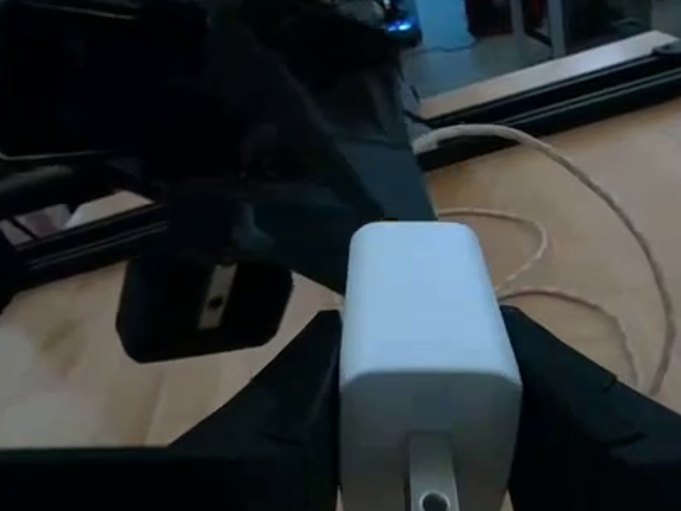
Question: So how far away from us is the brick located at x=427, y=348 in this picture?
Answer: 70 mm.

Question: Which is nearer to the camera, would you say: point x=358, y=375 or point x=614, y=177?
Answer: Point x=358, y=375.

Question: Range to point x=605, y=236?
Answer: 360 mm.

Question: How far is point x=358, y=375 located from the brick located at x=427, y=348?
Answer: 9 mm.

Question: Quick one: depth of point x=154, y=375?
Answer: 387 mm.

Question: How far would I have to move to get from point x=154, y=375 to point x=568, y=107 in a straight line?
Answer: 416 mm.

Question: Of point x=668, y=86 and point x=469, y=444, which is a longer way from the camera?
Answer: Point x=668, y=86.

